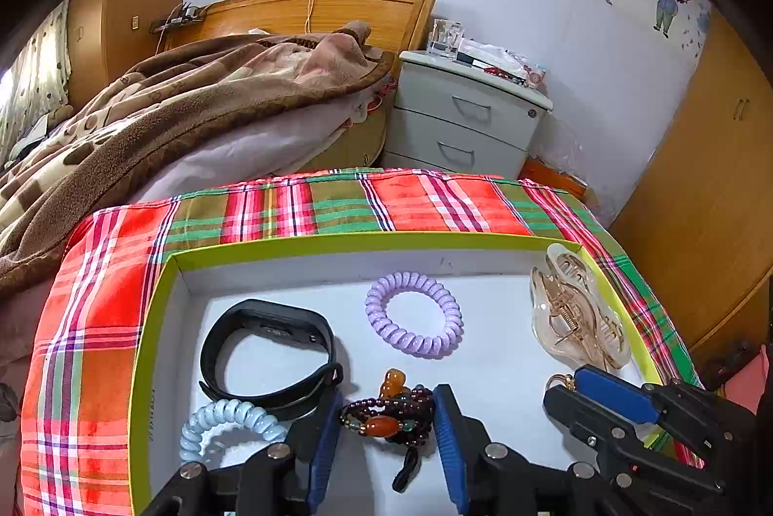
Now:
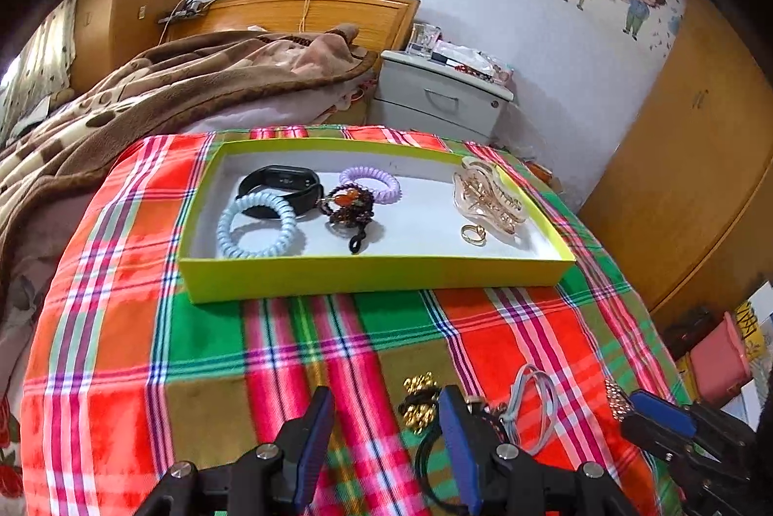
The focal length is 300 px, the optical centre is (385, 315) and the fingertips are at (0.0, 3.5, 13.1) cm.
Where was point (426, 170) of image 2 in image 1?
[492, 263]
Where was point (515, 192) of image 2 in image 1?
[611, 305]
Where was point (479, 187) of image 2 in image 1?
[575, 314]
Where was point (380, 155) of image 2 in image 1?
[428, 251]
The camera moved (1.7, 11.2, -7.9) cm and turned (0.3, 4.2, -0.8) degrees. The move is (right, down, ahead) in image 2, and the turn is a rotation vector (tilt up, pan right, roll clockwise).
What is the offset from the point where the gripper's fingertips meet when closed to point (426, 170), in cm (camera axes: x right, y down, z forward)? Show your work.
Match in image 1: (492, 263)
Lens distortion: too large to triangulate
Estimated depth ≈ 27.3 cm
Right of the camera ≈ 4.1 cm
Down from the camera ≈ -14.5 cm
Offset = (right, down, depth) - fingertips = (4.1, -14.5, 27.3) - (0.0, 3.5, 13.1) = (4.1, -18.0, 14.2) cm
Between the fingers? no
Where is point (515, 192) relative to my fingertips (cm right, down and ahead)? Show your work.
Match in image 1: (611, 305)
Lens distortion: too large to triangulate
Estimated depth ≈ 26.4 cm
Right of the camera ≈ 13.1 cm
Down from the camera ≈ -12.4 cm
Offset = (right, down, depth) - fingertips = (13.1, -12.4, 26.4) - (0.0, 3.5, 13.1) = (13.1, -15.9, 13.3) cm
Between the fingers? no
